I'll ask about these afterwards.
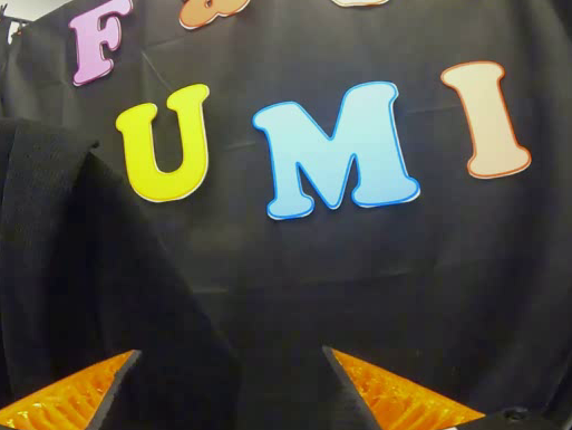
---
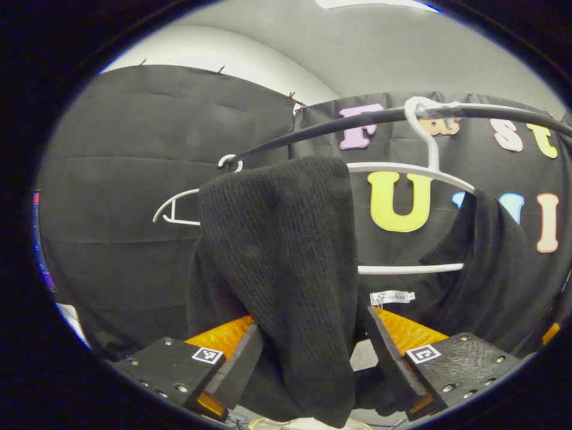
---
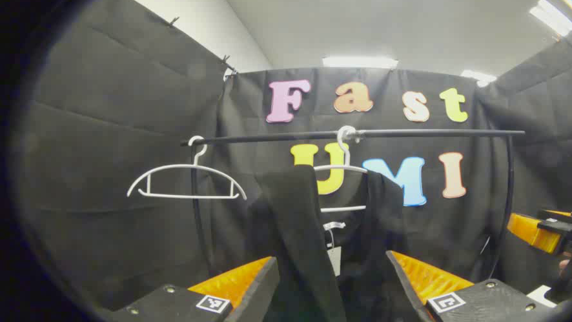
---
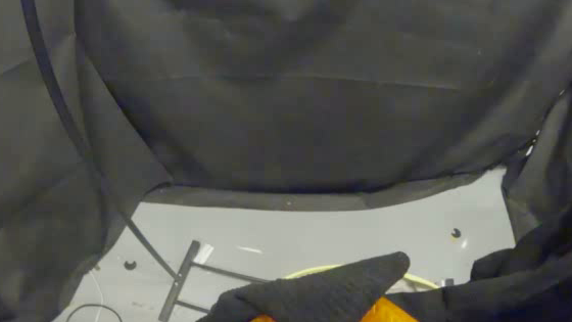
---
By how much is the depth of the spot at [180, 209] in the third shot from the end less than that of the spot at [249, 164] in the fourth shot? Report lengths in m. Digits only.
0.391
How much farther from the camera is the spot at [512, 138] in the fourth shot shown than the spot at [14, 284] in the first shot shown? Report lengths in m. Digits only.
0.911
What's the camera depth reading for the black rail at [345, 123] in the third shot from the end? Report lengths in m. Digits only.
0.212
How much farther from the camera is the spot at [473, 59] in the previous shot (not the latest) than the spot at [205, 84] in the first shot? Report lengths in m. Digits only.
1.060
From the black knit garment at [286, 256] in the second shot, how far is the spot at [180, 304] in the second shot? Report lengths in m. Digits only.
0.932
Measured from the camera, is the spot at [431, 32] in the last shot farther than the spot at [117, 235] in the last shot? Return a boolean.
false
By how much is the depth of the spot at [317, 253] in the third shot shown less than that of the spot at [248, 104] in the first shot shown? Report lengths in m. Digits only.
0.514
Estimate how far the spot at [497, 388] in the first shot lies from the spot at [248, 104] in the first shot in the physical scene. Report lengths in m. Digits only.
1.050
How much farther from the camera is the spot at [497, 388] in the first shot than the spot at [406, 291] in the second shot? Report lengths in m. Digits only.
0.550
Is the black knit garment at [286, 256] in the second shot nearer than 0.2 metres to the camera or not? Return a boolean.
true
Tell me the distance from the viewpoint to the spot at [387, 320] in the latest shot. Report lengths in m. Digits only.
0.106
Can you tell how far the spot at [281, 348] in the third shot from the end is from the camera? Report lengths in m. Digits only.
0.101
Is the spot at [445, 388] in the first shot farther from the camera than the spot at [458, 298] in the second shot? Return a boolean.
true
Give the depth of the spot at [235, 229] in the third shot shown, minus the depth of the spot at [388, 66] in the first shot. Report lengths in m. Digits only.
0.383
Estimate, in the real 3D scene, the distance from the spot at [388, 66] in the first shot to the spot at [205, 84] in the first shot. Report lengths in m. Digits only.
0.453
